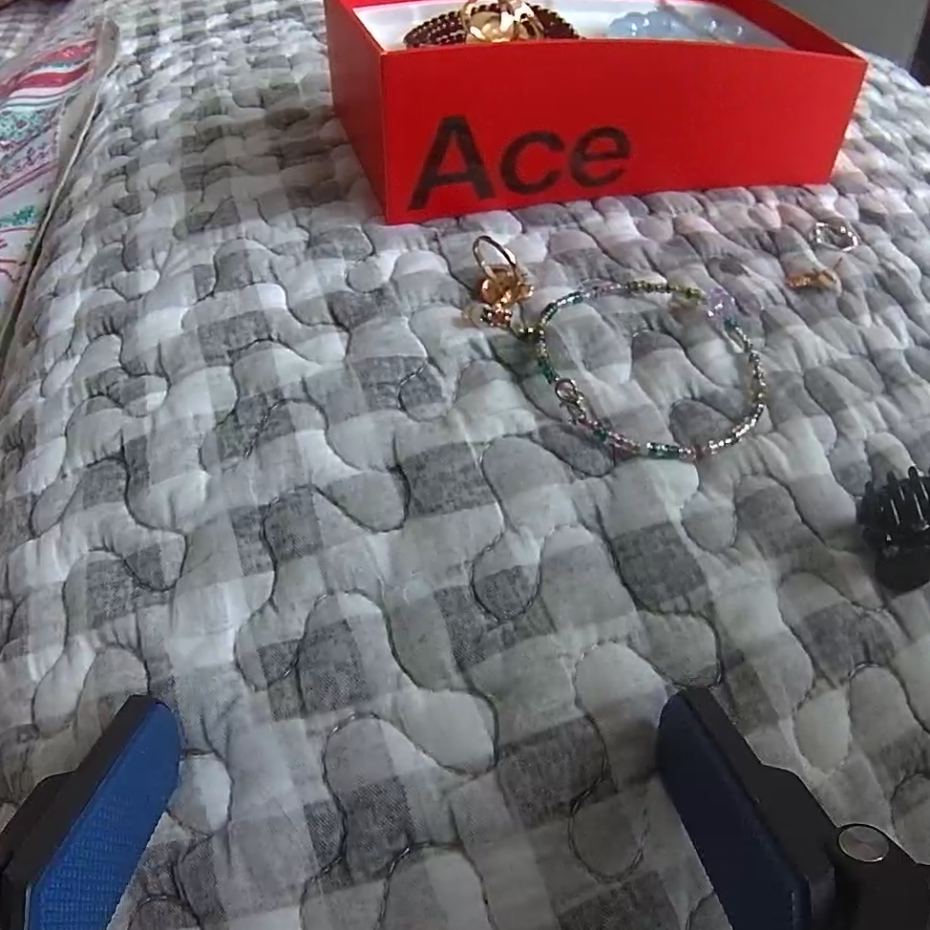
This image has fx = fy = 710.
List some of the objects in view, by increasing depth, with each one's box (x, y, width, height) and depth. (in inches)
beaded bracelet: [468, 236, 300, 226]; 7.3 in
silver ring: [809, 218, 52, 35]; 8.2 in

